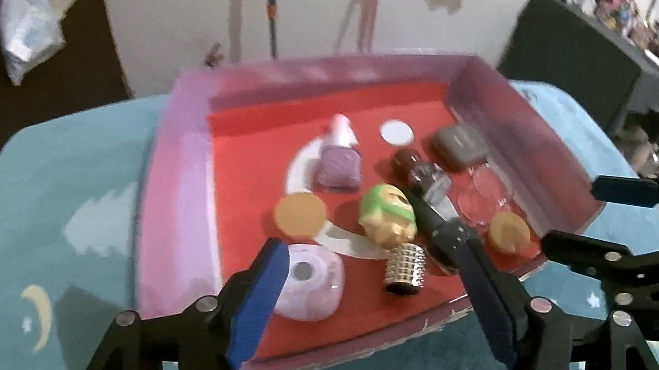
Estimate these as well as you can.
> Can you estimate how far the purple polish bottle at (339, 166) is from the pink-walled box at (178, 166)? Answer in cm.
12.8
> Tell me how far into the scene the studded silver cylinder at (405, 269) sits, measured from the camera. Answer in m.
0.182
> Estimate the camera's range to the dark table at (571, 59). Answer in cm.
99.9
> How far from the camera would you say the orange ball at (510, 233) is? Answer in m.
0.220
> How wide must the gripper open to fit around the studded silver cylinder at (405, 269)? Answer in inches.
1.0
